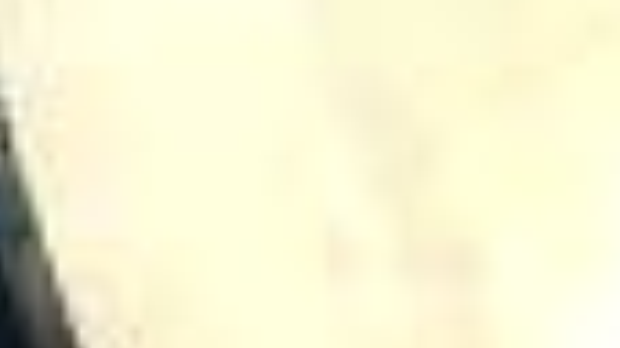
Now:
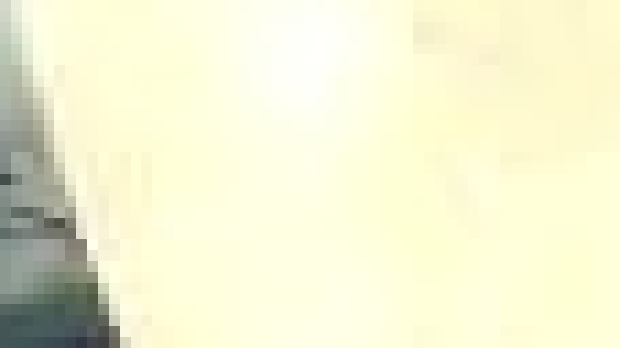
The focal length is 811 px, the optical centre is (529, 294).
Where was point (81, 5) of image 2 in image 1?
out of view
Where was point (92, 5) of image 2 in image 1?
out of view
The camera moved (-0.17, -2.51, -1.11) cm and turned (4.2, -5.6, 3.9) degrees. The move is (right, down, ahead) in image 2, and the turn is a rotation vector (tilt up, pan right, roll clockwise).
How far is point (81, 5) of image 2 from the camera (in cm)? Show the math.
Match in image 1: out of view, so can't triangulate
Depth ~ 19.9 cm
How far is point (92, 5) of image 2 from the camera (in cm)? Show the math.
Match in image 1: out of view, so can't triangulate
Depth ~ 19.6 cm
